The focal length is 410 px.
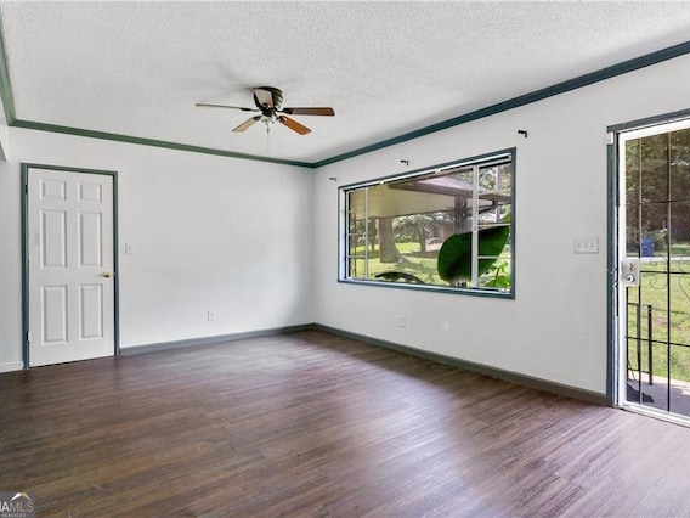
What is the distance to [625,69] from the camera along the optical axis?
304 cm

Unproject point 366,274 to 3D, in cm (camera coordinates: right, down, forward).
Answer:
(30, 21, 579)

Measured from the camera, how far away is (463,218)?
450 cm

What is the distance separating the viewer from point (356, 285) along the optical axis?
18.7 feet

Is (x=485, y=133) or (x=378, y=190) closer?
(x=485, y=133)

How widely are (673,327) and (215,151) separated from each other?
516 centimetres

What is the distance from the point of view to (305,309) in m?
6.41

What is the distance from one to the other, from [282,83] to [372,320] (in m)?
3.19

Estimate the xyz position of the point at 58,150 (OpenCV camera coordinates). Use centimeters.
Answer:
(-308, -117, 445)

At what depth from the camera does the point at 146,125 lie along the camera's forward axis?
14.4 feet

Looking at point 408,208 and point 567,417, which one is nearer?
point 567,417

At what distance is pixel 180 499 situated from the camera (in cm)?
205

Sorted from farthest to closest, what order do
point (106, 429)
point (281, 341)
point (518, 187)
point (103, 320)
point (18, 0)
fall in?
point (281, 341) > point (103, 320) > point (518, 187) > point (106, 429) > point (18, 0)

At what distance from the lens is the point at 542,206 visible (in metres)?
3.60

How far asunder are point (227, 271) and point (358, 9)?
401 cm

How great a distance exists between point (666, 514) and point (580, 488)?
1.15ft

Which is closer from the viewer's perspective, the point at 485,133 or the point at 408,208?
the point at 485,133

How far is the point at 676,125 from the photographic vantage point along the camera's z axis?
2889 millimetres

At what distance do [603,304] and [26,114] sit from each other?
5.48 m

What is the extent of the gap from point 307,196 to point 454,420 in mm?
4289

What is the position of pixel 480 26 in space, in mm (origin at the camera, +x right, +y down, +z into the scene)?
(833, -1429, 2527)

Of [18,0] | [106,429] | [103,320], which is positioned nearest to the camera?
[18,0]

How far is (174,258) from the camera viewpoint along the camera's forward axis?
5.17m
